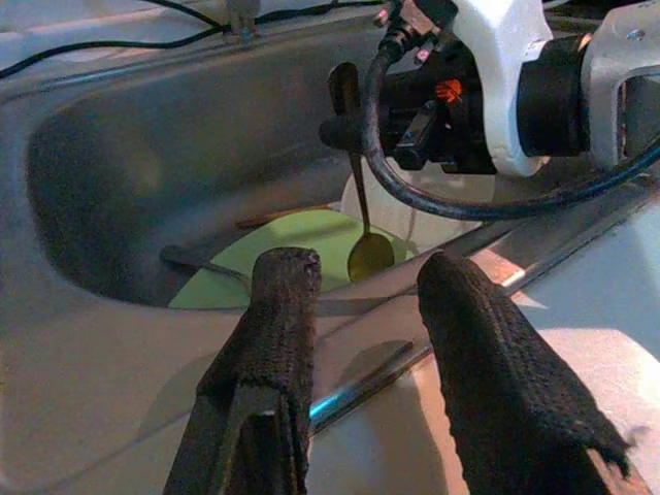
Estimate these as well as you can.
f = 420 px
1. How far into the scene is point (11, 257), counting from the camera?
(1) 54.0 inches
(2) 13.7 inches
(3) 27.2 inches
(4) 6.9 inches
(4) 6.9 inches
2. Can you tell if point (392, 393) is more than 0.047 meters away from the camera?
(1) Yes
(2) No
(1) Yes
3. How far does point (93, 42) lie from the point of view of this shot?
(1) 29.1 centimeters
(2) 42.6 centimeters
(2) 42.6 centimeters
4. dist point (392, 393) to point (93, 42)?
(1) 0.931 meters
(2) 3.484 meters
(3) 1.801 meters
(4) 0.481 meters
(4) 0.481 meters
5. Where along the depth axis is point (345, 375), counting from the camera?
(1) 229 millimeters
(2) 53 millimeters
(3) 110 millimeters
(3) 110 millimeters
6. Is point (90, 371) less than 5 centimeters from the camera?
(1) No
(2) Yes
(1) No
